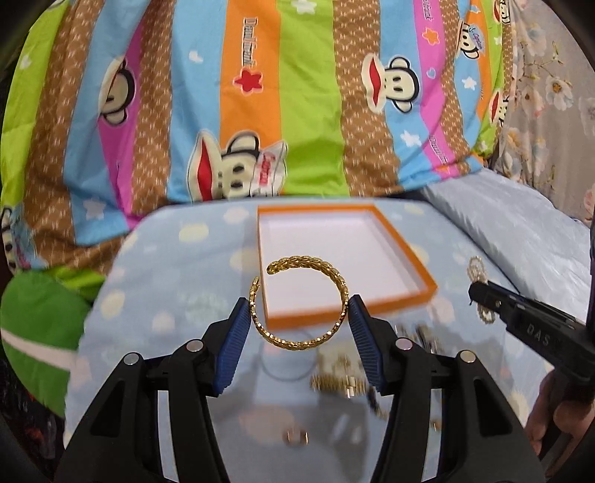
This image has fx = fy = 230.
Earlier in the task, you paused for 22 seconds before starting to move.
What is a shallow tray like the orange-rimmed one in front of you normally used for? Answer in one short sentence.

It is used for holding or sorting small items.

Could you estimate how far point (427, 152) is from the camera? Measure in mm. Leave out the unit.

542

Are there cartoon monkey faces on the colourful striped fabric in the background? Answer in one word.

Yes

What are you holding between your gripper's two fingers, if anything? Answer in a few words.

A gold-coloured bangle

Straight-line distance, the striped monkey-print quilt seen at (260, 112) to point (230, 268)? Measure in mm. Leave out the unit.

342

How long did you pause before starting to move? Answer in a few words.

22 seconds

